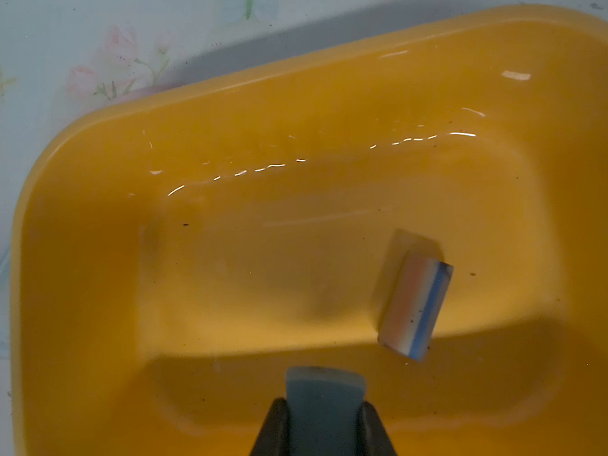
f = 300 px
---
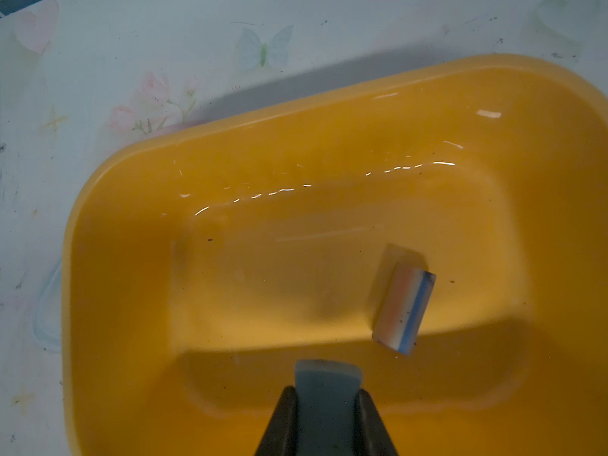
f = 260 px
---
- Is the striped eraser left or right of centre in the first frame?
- right
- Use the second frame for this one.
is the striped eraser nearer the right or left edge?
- right
